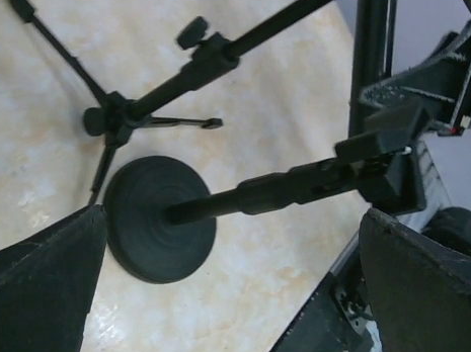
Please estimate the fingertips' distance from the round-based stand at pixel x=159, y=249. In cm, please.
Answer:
22.3 centimetres
